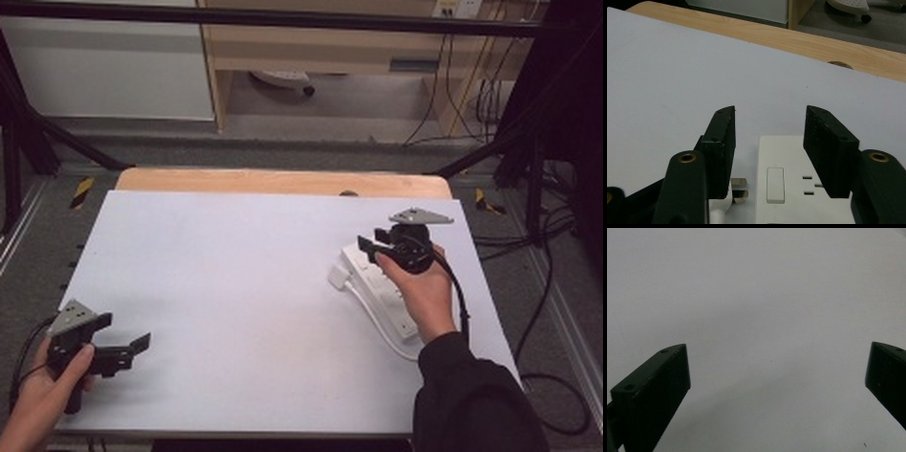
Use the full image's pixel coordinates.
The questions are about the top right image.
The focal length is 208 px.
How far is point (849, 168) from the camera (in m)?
0.073
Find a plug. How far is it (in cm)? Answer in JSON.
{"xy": [738, 189], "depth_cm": 17.9}
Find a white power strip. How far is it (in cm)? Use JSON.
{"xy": [790, 185], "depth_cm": 17.0}
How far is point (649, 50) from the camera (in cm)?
36.4
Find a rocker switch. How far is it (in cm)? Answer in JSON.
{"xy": [775, 184], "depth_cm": 17.0}
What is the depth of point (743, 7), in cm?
150.0
